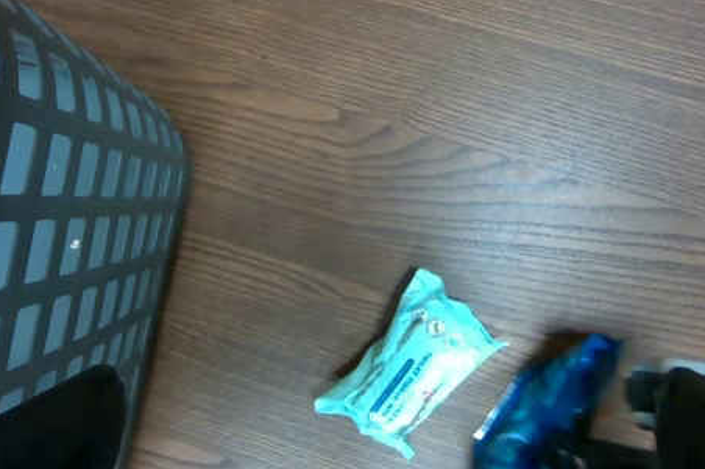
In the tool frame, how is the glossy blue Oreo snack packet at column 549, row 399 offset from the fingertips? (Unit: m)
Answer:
0.115 m to the right; 0.198 m down; 0.190 m forward
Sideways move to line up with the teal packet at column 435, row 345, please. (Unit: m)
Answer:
0.036 m to the right
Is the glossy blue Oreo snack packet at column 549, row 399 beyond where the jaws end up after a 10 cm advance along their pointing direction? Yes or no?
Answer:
yes
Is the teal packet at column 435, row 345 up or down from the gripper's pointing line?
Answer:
down
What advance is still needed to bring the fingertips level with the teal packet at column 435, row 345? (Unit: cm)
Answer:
21.0 cm
